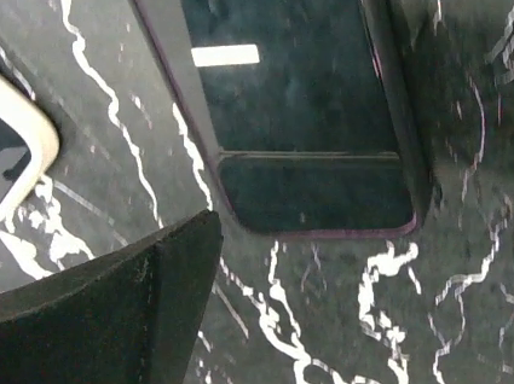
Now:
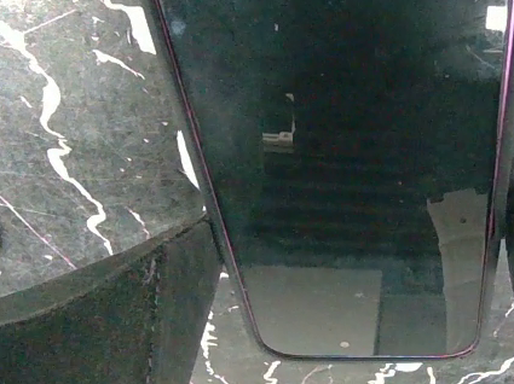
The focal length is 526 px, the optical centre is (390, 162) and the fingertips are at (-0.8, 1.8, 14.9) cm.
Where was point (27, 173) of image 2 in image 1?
[64, 69]
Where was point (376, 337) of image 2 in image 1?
[328, 209]
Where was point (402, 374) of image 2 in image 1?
[386, 279]
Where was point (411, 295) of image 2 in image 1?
[350, 164]
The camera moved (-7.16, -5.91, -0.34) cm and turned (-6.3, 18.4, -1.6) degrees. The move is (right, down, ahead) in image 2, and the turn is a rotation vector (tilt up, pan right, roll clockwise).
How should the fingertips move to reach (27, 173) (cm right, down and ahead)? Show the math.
Match in image 1: (64, 69)
Lens distortion: small
With the camera's turn undone = (64, 69) rotated by (6.3, -18.4, 1.6) degrees = (-255, -50)
Disparity in x = -255 − 27 = -282 px
Pixels from centre = -255 − 390 = -645 px
Depth = (focal length × move right − pixels from centre × move ahead) / disparity = (526 × (-7.16) − (-645) × (-0.34)) / (-282) = (-3766.16 − 219.3) / (-282) = -3985.46 / (-282) = 14.1 cm
Right of the camera ≈ -9.9 cm
Down from the camera ≈ 0.3 cm
Offset = (right, down, depth) − fingertips = (-9.9, 0.3, 14.1) − (-0.8, 1.8, 14.9) = (-9.1, -1.5, -0.8) cm
If I closed now, would that point be between the fingertips? no
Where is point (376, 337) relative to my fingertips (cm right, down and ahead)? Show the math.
Match in image 1: (328, 209)
Lens distortion: small
With the camera's turn undone = (328, 209) rotated by (6.3, -18.4, 1.6) degrees = (143, 148)
Disparity in x = 143 − 376 = -233 px
Pixels from centre = 143 − 390 = -247 px
Depth = (focal length × move right − pixels from centre × move ahead) / disparity = (526 × (-7.16) − (-247) × (-0.34)) / (-233) = (-3766.16 − 83.98) / (-233) = -3850.14 / (-233) = 16.5 cm
Right of the camera = (x − centre x) × depth / focal length = (376 − 390) × 16.5 / 526 = -0.4 cm
Down from the camera = (y − centre y) × depth / focal length = (337 − 162) × 16.5 / 526 = 5.5 cm
Offset = (right, down, depth) − fingertips = (-0.4, 5.5, 16.5) − (-0.8, 1.8, 14.9) = (0.4, 3.7, 1.6) cm
If I closed now, would that point be between the fingertips? no
